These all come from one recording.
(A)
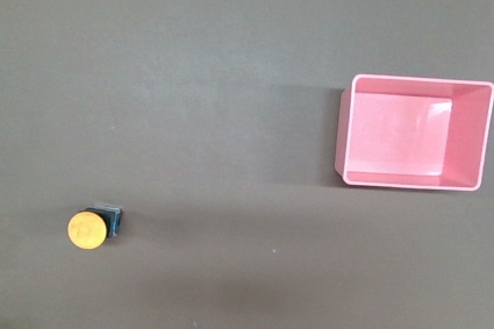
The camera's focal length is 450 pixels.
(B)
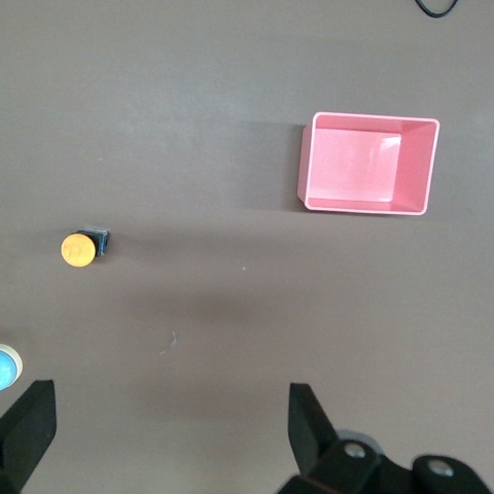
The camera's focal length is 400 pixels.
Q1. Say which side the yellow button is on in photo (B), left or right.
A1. Left

